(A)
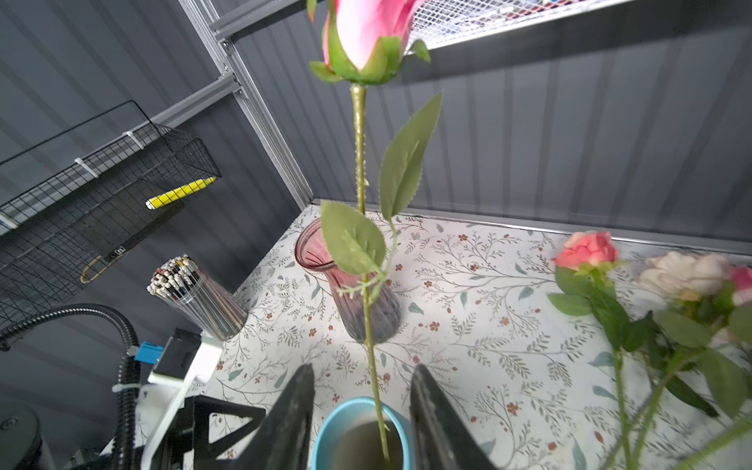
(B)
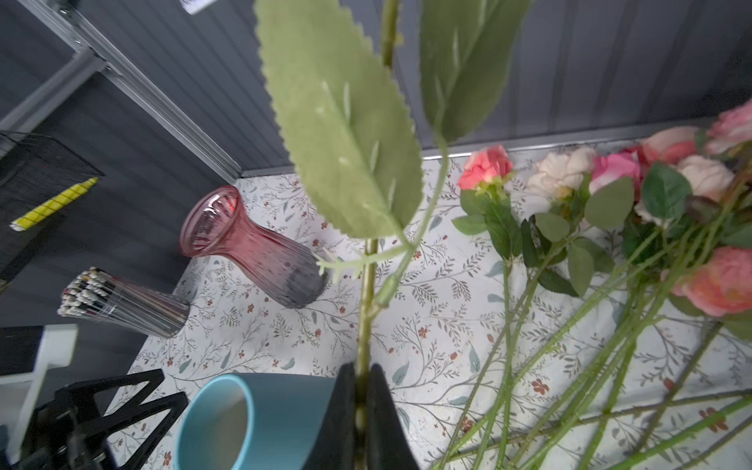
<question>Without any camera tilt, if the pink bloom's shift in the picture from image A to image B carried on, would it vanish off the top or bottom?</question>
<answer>top</answer>
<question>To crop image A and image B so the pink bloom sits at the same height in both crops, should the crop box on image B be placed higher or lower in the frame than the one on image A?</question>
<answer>higher</answer>
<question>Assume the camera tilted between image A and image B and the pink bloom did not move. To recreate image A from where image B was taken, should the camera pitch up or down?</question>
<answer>up</answer>
